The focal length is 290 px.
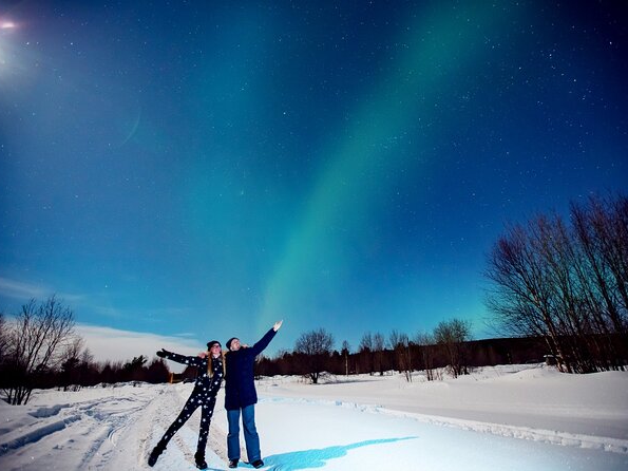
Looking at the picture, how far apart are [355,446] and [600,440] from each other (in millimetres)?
3996

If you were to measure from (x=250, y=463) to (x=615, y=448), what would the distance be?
547 cm

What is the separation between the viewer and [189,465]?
4255 mm

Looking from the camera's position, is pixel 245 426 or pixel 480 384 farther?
pixel 480 384

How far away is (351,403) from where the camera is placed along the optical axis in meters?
12.5

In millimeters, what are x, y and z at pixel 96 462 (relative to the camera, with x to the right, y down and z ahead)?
(-3383, 3546, 4570)

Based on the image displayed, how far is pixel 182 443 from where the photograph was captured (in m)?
5.60

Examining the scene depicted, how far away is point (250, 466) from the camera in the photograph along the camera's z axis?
413cm

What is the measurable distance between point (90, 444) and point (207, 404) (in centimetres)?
318

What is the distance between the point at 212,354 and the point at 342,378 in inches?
2132

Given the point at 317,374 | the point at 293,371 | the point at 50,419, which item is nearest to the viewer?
the point at 50,419

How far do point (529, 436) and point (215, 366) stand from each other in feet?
19.5

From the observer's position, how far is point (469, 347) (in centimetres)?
4408

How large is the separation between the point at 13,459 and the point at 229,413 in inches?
127

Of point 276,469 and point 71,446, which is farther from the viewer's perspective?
point 71,446

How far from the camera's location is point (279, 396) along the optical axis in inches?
786

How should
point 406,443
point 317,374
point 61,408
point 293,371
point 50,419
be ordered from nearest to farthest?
1. point 406,443
2. point 50,419
3. point 61,408
4. point 317,374
5. point 293,371

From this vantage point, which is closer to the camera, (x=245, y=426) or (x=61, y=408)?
(x=245, y=426)

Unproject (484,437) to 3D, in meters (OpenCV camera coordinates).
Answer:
(3.21, 3.80, 5.25)

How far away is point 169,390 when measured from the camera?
32.6 m

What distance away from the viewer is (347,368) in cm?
6402

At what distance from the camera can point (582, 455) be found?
3.96 m

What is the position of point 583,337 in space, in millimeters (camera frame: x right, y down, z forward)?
(14371, 5464, 14786)
